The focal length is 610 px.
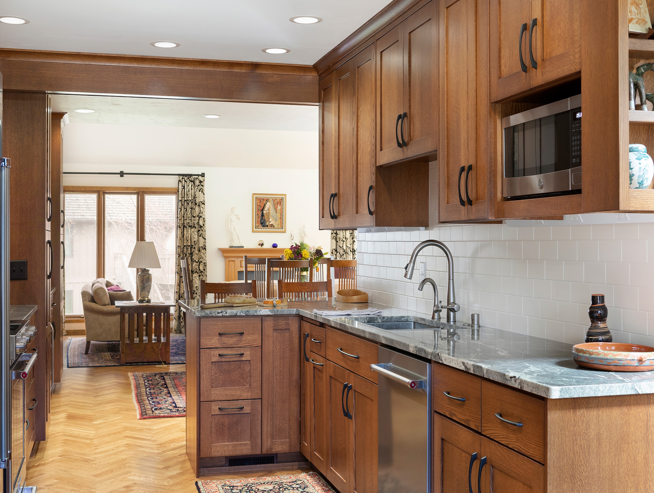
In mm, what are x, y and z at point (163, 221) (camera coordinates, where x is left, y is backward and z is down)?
(2582, -9648, -400)

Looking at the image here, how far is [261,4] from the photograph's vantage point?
9.87 ft

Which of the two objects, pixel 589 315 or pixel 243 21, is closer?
pixel 589 315

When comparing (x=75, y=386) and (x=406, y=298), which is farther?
(x=75, y=386)

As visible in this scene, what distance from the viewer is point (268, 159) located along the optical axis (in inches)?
387

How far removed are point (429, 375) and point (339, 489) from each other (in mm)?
1230

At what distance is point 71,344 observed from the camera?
26.8 ft

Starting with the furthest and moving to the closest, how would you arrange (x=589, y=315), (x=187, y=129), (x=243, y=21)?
(x=187, y=129) → (x=243, y=21) → (x=589, y=315)

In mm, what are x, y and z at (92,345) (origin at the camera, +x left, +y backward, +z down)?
(3137, -8164, 1324)

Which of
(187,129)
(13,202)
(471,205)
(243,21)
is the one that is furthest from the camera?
(187,129)

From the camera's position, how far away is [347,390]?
295 cm

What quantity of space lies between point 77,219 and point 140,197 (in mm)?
998

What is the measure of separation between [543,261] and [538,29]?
3.00 feet

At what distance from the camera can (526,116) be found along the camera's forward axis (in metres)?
2.11

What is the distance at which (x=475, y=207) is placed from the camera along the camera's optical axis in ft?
7.90

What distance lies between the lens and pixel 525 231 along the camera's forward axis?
2566 millimetres

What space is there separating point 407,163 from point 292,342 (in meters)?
1.26

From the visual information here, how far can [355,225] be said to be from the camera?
142 inches

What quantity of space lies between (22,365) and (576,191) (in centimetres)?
243

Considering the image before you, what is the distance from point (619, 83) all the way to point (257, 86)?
9.30 ft

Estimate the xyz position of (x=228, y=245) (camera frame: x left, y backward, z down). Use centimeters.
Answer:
(160, -990, -1)

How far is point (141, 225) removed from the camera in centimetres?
952

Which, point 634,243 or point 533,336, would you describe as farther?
point 533,336
